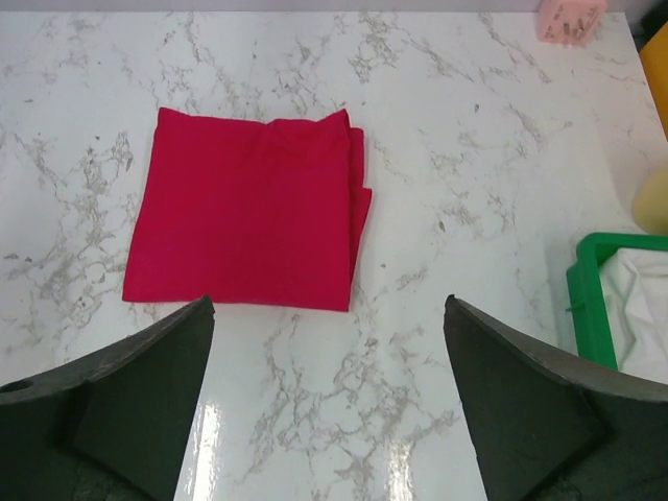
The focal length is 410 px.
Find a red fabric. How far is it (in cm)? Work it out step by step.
Position in the image: (254, 213)
Edges: (143, 201), (366, 211)
Size in pixels = sqrt((366 - 143)^2 + (211 - 201)^2) = 223 px
Actual size ≈ 23.6 cm
Distance from the camera = focal length * actual size / size in pixels = 410 * 23.6 / 223 = 43.4 cm
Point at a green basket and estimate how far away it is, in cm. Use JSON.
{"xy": [597, 247], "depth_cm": 37.2}
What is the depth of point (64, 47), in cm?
57.4
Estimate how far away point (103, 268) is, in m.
0.44
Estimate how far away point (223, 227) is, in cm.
42.0
